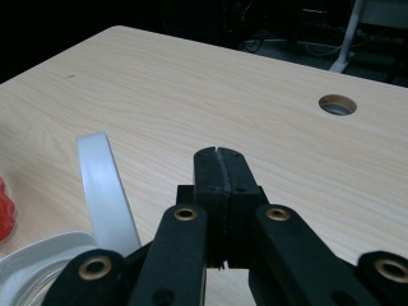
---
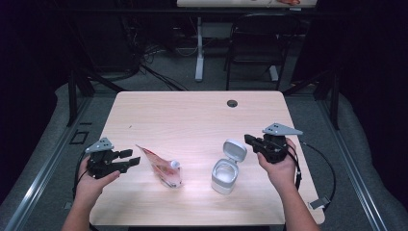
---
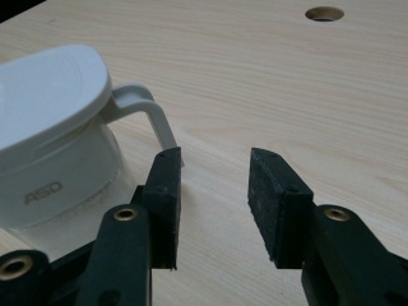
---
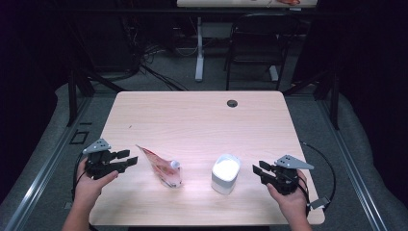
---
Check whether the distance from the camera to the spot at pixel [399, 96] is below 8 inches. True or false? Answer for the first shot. False
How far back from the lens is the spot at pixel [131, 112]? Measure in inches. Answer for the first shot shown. 16 inches
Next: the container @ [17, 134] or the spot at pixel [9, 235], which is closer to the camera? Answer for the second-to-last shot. The container @ [17, 134]
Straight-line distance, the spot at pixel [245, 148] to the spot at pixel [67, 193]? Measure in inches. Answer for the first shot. 9 inches
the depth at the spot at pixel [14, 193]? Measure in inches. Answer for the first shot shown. 13 inches
